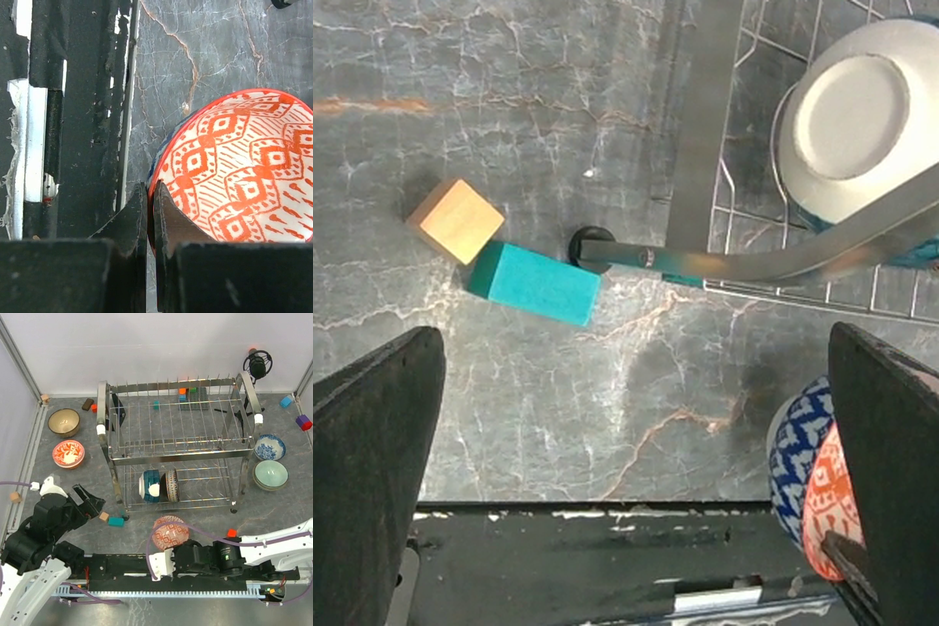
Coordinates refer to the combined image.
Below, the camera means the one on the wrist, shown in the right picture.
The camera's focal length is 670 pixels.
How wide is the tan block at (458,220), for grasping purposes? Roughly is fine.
0.03 m
